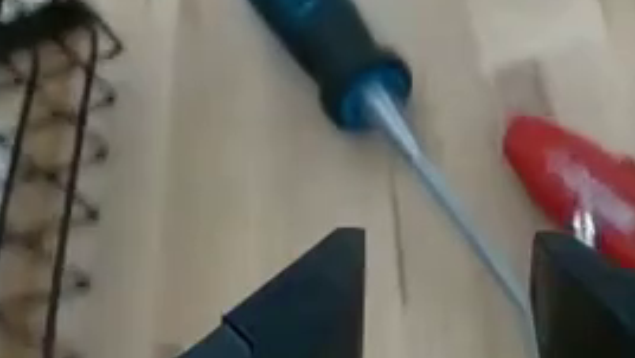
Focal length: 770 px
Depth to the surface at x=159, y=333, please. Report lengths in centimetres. 27.7
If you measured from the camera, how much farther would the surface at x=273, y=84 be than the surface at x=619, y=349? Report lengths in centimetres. 23.0
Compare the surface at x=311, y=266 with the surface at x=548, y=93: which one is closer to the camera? surface at x=311, y=266
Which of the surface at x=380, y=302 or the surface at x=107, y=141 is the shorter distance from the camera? surface at x=380, y=302
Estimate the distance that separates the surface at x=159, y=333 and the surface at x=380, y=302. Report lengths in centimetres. 8.4
